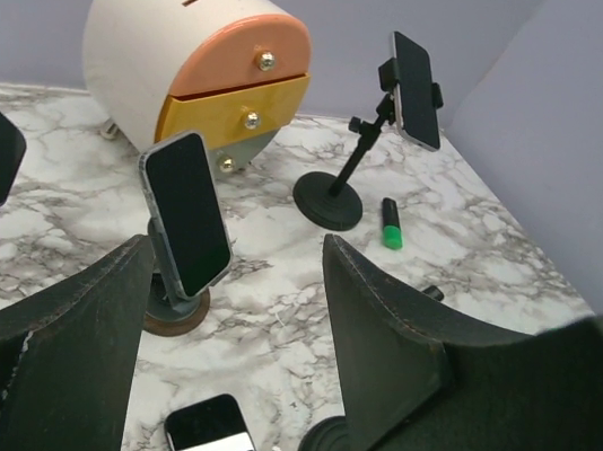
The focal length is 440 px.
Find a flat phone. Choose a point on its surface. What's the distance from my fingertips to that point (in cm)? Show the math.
Where the fingertips would meet: at (237, 245), depth ≈ 14.9 cm
Flat phone: at (211, 430), depth ≈ 38.9 cm
Ahead = object depth - fingertip depth = 38.9 - 14.9 = 24.0 cm
Right of the fingertips ≈ -3.4 cm
Down from the fingertips ≈ 19.5 cm
Distance = sqrt(ahead^2 + right^2 + down^2) = sqrt(24.0^2 + (-3.4)^2 + 19.5^2) = 31.1 cm
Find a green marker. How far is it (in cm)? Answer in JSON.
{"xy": [390, 223], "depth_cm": 67.7}
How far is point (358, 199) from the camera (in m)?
0.690
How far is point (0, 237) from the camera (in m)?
0.462
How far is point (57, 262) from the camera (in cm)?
46.4
